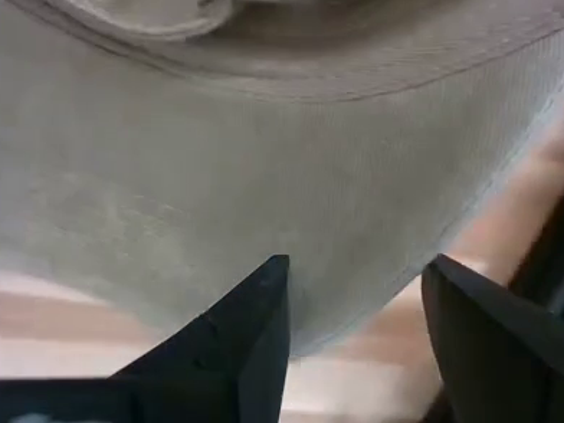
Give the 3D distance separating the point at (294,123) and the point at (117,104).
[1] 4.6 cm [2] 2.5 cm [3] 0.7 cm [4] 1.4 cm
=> [1]
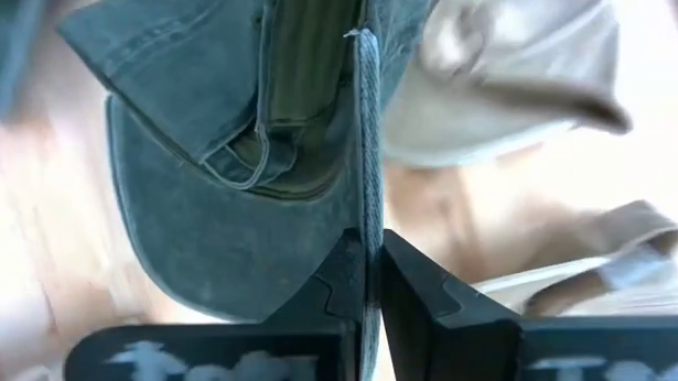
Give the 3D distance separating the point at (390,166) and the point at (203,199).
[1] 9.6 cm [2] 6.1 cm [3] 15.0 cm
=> [3]
